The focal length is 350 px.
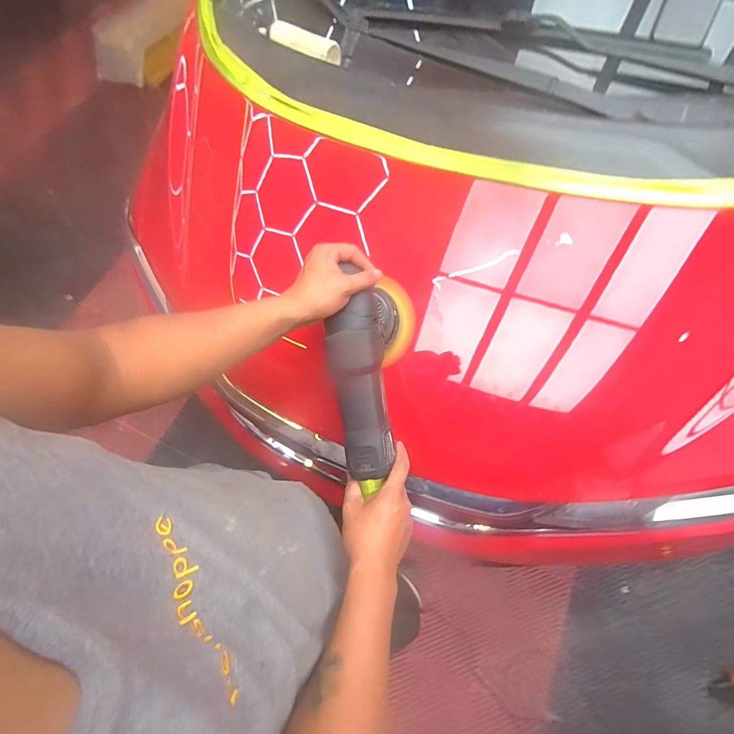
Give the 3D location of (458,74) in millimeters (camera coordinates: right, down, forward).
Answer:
(175, -560, 668)

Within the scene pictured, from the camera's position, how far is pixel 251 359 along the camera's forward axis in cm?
93.4

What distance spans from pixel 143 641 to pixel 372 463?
0.992 feet

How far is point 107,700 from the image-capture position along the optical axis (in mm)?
159

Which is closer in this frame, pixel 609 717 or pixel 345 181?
pixel 609 717

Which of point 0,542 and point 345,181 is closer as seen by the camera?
point 0,542

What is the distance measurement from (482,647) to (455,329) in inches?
43.07

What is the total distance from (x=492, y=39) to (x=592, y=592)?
1.530 m

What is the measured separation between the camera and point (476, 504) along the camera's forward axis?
0.626m

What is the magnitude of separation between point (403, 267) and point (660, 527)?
1308 millimetres

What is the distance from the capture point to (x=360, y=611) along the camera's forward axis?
0.374m

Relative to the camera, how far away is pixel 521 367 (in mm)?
1298

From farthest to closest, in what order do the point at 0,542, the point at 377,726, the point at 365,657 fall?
the point at 365,657 → the point at 377,726 → the point at 0,542

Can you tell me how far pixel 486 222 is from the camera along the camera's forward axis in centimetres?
141.1

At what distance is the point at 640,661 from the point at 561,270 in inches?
50.21

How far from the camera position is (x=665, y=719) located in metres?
1.013

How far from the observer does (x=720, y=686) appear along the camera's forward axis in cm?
104.3

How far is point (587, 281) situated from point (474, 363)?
1.579 ft

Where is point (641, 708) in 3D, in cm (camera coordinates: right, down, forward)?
(80.4, 100.0, 102.2)

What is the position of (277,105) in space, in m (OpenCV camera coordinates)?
(-0.178, -0.522, 0.697)

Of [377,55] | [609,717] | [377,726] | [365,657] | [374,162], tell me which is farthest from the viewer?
[374,162]

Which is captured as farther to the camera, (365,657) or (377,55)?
(377,55)

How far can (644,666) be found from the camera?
3.470 feet
